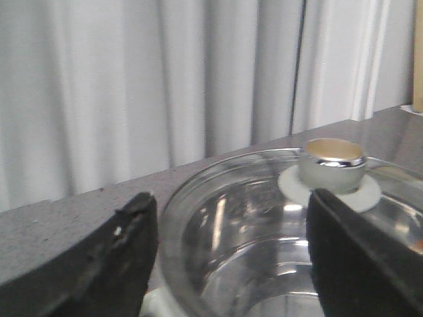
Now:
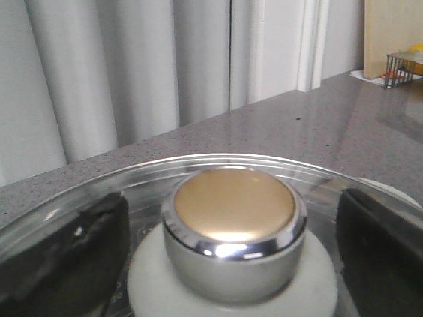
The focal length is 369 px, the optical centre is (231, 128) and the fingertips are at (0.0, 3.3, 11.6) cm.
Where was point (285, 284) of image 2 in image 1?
[355, 189]
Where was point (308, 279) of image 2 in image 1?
[366, 189]
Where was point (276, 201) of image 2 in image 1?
[352, 149]
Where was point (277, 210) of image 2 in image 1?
[352, 153]
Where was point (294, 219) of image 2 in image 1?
[360, 157]
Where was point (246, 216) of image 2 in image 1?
[339, 153]
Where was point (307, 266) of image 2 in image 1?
[365, 185]
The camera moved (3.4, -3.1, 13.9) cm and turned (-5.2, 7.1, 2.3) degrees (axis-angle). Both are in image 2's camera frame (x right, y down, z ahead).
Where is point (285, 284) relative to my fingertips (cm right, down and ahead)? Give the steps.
Match in image 1: (355, 189)
Lens distortion: small
Corrected for the turn = (355, 189) rotated by (5.2, -7.1, -2.3) degrees = (306, 150)
Disparity in y = 150 - 284 = -134 px
Pixels from centre = 150 - 128 = 22 px
Depth = (focal length * move down - pixels from centre * move ahead) / disparity = (369 * (-3.1) - 22 * 13.9) / (-134) = (-1143.9 - 305.8) / (-134) = -1449.7 / (-134) = 10.8 cm
Right of the camera = (x - centre x) * depth / focal length = (285 - 231) * 10.8 / 369 = 1.6 cm
Down from the camera = (y - centre y) * depth / focal length = (284 - 128) * 10.8 / 369 = 4.6 cm
From the fingertips = (right, down, depth) - fingertips = (1.6, 4.6, 10.8) - (0.0, 3.3, 11.6) = (1.6, 1.3, -0.8) cm
Between the fingers? yes
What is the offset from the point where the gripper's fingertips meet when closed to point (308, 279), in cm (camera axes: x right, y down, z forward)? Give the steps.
Match in image 1: (366, 189)
Lens distortion: small
Corrected for the turn = (366, 189) rotated by (5.2, -7.1, -2.3) degrees = (317, 149)
Disparity in y = 149 - 279 = -130 px
Pixels from centre = 149 - 128 = 21 px
Depth = (focal length * move down - pixels from centre * move ahead) / disparity = (369 * (-3.1) - 21 * 13.9) / (-130) = (-1143.9 - 291.9) / (-130) = -1435.8 / (-130) = 11.0 cm
Right of the camera = (x - centre x) * depth / focal length = (308 - 231) * 11.0 / 369 = 2.3 cm
Down from the camera = (y - centre y) * depth / focal length = (279 - 128) * 11.0 / 369 = 4.5 cm
From the fingertips = (right, down, depth) - fingertips = (2.3, 4.5, 11.0) - (0.0, 3.3, 11.6) = (2.3, 1.2, -0.6) cm
Between the fingers? maybe
